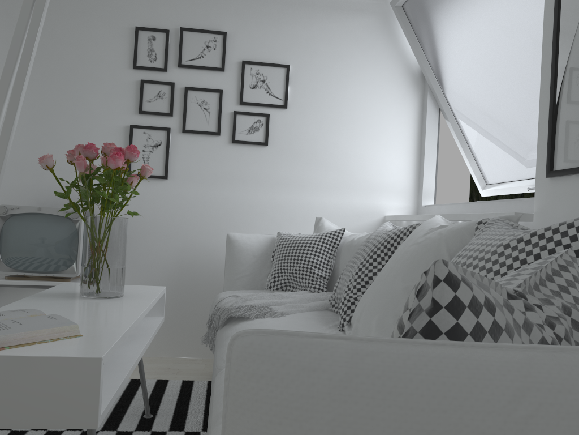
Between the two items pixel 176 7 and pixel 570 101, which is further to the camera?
pixel 176 7

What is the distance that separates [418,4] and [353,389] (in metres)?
2.97

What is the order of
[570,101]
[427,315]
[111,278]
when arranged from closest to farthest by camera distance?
[427,315] < [570,101] < [111,278]

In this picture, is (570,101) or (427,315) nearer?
(427,315)

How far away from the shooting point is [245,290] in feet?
8.46

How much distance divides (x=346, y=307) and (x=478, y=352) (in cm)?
158

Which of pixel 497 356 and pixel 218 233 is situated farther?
pixel 218 233

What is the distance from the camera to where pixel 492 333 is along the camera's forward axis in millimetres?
410

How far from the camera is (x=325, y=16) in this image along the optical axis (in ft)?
10.2

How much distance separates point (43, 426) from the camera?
1.11 meters

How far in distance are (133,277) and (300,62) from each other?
64.7 inches

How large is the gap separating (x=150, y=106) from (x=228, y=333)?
64.6 inches

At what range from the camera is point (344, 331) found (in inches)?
72.2

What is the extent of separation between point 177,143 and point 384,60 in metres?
1.39

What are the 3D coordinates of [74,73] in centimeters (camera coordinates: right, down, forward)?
(-126, -84, 293)

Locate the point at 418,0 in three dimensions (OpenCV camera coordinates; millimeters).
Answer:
(731, -1229, 2850)

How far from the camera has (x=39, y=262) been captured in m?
2.54

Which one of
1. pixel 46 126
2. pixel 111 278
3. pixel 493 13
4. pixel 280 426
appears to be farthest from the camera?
pixel 46 126

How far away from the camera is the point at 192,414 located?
2131 mm

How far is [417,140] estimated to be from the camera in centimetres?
318

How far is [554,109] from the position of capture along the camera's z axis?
5.42 ft

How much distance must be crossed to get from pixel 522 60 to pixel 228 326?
1766 millimetres

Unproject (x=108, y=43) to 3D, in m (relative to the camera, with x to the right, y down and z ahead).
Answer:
(-1.07, -1.02, 2.95)
